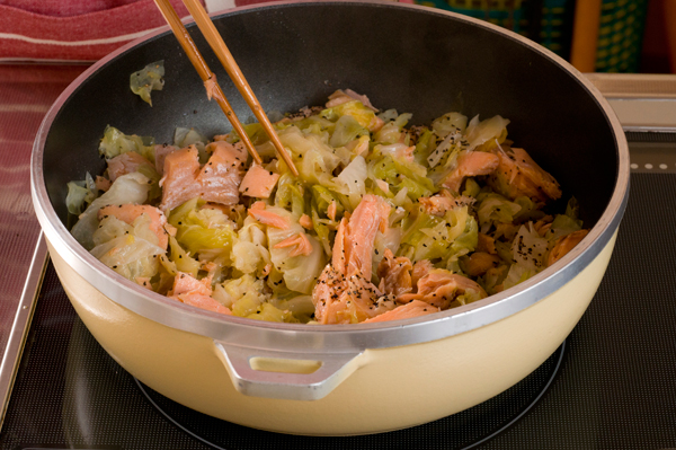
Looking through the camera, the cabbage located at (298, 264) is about 18.0in away.
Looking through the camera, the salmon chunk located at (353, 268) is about 17.5in away.
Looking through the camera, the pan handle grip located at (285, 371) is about 13.8in away.
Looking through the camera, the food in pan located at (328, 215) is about 18.6in away.
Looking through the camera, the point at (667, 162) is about 20.6in away.
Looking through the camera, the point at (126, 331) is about 14.8in away.
